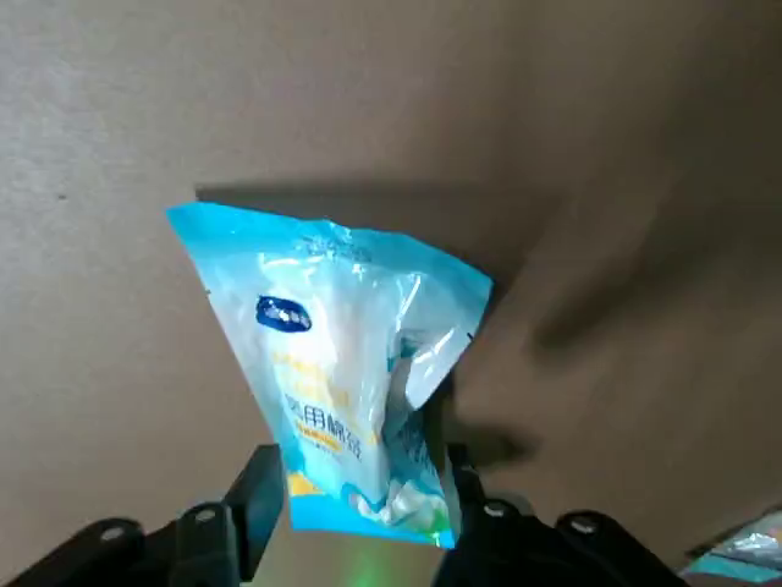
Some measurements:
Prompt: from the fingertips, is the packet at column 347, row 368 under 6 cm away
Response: Yes

